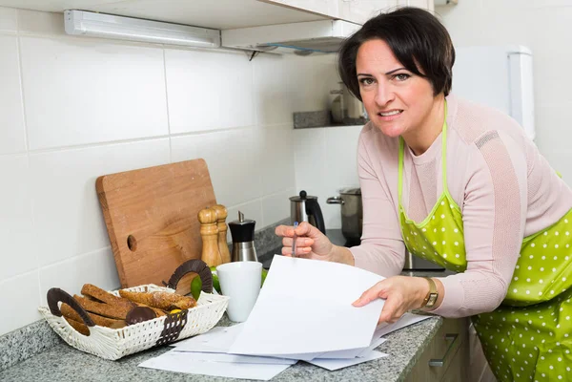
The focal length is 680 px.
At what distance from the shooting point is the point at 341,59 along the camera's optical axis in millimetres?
1594

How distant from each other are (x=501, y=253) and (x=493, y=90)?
1.70 meters

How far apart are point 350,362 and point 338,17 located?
3.06ft

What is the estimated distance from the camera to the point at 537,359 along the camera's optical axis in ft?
5.44

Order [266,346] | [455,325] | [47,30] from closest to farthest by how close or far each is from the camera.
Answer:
[266,346]
[47,30]
[455,325]

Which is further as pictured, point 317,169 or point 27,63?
point 317,169

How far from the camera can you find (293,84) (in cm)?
248

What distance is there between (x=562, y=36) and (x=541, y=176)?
6.14 ft

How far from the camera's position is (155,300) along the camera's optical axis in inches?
52.2

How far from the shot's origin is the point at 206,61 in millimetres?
1940

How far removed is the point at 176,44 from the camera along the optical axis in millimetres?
1777

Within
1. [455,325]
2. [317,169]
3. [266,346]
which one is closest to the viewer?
[266,346]

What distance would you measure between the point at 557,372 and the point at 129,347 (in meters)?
1.02

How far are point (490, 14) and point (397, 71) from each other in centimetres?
204

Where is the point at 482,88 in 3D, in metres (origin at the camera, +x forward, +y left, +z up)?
(2.92, -0.84, 0.44)

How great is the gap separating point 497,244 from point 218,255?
0.69 m

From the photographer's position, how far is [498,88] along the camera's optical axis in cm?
291

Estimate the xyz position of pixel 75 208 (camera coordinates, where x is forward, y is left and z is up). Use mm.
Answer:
(1470, 453, -38)

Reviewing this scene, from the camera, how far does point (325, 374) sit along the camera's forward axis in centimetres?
113

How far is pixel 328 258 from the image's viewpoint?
153cm

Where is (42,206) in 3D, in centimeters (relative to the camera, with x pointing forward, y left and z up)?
(138, 49, -3)

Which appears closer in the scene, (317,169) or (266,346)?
(266,346)
